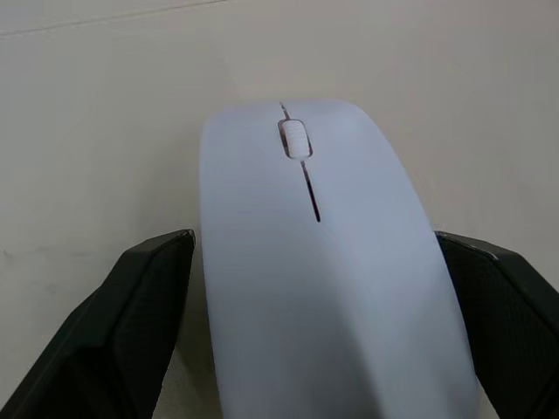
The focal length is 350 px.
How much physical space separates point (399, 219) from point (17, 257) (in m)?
0.108

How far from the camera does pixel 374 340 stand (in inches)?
2.58

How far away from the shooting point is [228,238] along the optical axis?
0.254 ft

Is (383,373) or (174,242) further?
(174,242)

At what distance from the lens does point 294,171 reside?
0.281 ft

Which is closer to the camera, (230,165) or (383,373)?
(383,373)

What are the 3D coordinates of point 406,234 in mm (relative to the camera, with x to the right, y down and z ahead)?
(30, 6, 81)

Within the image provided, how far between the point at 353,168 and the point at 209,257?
43 mm

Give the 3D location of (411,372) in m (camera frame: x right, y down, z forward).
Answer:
(0.026, 0.032, 0.066)

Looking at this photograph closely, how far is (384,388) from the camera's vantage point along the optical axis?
0.207 feet

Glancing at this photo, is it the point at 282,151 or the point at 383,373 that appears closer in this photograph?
the point at 383,373

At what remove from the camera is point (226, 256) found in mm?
75

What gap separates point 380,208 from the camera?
8.3 cm

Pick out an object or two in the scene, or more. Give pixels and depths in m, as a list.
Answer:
- mouse (314, 261): 0.073 m

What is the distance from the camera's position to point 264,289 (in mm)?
72

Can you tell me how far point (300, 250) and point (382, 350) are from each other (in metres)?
0.025

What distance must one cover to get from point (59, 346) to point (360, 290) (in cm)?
5.7

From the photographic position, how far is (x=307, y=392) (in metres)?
0.065
